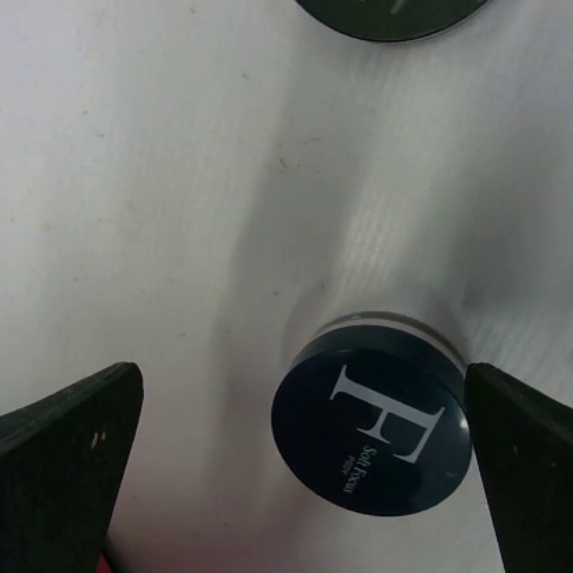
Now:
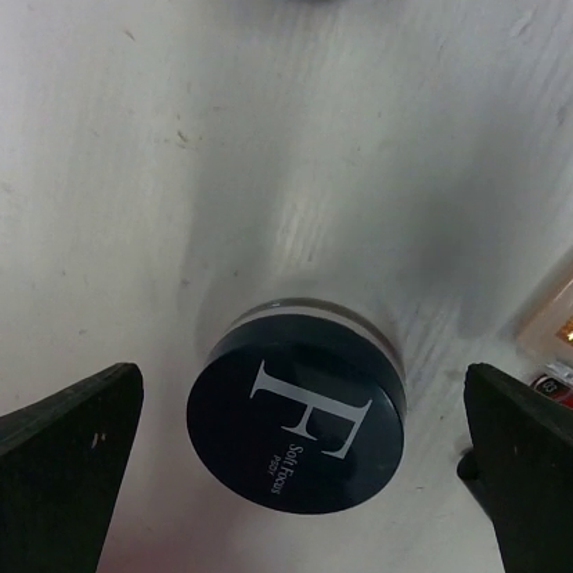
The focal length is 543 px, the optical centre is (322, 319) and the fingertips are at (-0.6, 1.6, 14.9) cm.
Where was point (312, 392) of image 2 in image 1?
[388, 398]
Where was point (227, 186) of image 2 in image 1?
[320, 207]
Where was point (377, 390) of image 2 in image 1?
[449, 400]
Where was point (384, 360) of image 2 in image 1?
[456, 373]
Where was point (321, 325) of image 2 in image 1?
[398, 337]
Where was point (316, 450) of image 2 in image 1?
[388, 453]
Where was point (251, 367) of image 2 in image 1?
[332, 371]
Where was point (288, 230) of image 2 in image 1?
[372, 248]
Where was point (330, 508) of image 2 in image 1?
[397, 511]
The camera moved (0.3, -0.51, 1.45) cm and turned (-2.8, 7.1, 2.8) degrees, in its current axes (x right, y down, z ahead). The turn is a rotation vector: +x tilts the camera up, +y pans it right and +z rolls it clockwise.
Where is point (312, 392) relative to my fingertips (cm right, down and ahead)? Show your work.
Same point in image 1: (388, 398)
Lens distortion: small
With the camera's turn undone = (388, 398) rotated by (2.8, -7.1, -2.8) degrees = (323, 369)
Parallax in y = 369 - 392 = -23 px
Pixels from centre = 369 - 319 = 50 px
Depth = (focal length · move down - pixels from centre · move ahead) / parallax = (543 · (-0.51) - 50 · 1.45) / (-23) = (-276.93 - 72.5) / (-23) = -349.43 / (-23) = 15.2 cm
Right of the camera = (x - centre x) · depth / focal length = (312 - 322) · 15.2 / 543 = -0.3 cm
Down from the camera = (y - centre y) · depth / focal length = (392 - 319) · 15.2 / 543 = 2.0 cm
From the fingertips = (right, down, depth) - fingertips = (-0.3, 2.0, 15.2) - (-0.6, 1.6, 14.9) = (0.3, 0.4, 0.3) cm
Would the fingertips close on that exact spot? yes
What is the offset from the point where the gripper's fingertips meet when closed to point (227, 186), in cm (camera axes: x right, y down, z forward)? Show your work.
Same point in image 1: (320, 207)
Lens distortion: small
With the camera's turn undone = (320, 207) rotated by (2.8, -7.1, -2.8) degrees = (246, 180)
Parallax in x = 246 - 227 = 19 px
Pixels from centre = 246 - 322 = -76 px
Depth = (focal length · move right - pixels from centre · move ahead) / parallax = (543 · 0.3 - (-76) · 1.45) / 19 = (162.9 - (-110.2)) / 19 = 273.1 / 19 = 14.4 cm
Right of the camera = (x - centre x) · depth / focal length = (227 - 322) · 14.4 / 543 = -2.5 cm
Down from the camera = (y - centre y) · depth / focal length = (186 - 319) · 14.4 / 543 = -3.5 cm
From the fingertips = (right, down, depth) - fingertips = (-2.5, -3.5, 14.4) - (-0.6, 1.6, 14.9) = (-1.9, -5.1, -0.5) cm
Would the fingertips close on that exact spot? no
